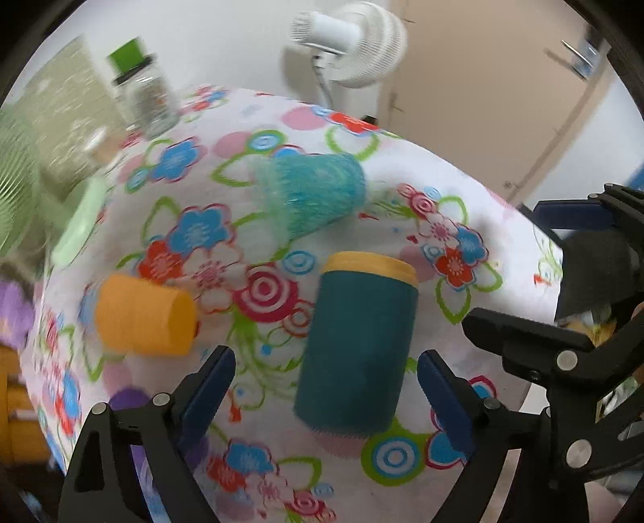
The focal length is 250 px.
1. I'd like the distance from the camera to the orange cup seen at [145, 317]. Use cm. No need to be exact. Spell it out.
fourteen centimetres
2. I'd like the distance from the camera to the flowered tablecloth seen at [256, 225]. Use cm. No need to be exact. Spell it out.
twenty-two centimetres
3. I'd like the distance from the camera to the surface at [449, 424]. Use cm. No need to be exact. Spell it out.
seven centimetres
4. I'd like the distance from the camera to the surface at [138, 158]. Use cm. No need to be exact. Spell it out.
twenty-eight centimetres
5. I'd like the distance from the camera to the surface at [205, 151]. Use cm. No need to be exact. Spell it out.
twenty-six centimetres
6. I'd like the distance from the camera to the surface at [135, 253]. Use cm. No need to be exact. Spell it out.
twenty-two centimetres
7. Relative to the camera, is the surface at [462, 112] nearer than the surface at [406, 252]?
no
